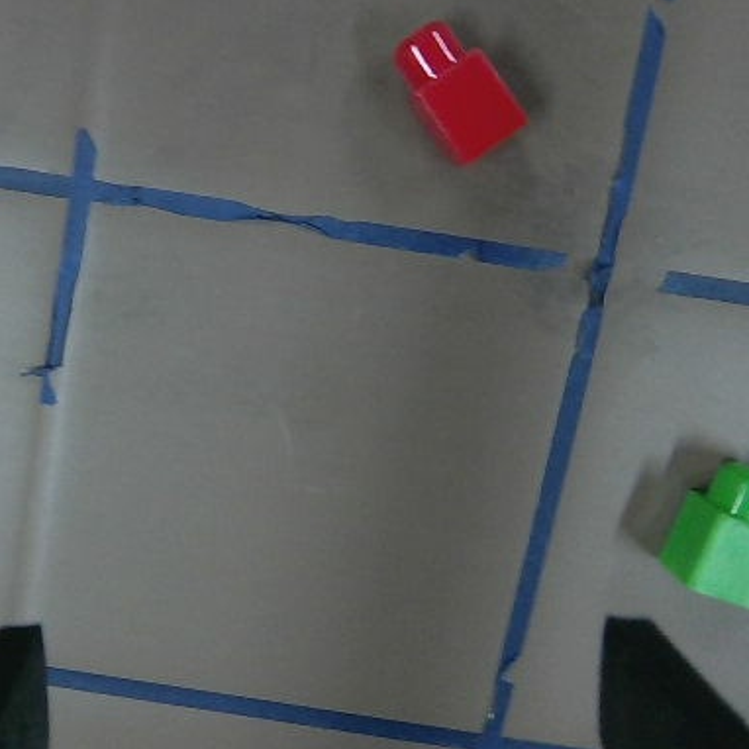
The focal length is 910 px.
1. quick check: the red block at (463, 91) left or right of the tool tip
Right, no doubt.
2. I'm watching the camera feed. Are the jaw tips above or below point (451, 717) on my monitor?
The jaw tips appear above point (451, 717) in the 2D image.
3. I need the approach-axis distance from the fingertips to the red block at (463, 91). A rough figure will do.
23 centimeters.
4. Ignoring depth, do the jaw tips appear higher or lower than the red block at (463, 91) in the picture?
In the picture, the jaw tips appear lower than the red block at (463, 91).
